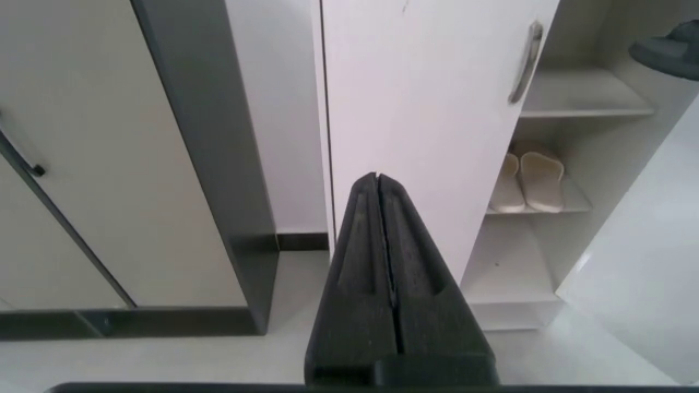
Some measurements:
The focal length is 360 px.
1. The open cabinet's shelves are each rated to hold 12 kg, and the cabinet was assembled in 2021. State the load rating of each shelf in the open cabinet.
12 kg
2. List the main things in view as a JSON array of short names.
["cabinets", "cabinet door", "door handle", "shelves", "slippers", "wall", "floor", "gripper"]
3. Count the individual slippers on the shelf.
Two slippers
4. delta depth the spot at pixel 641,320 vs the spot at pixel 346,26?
30.7 centimeters.
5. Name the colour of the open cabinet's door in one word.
White
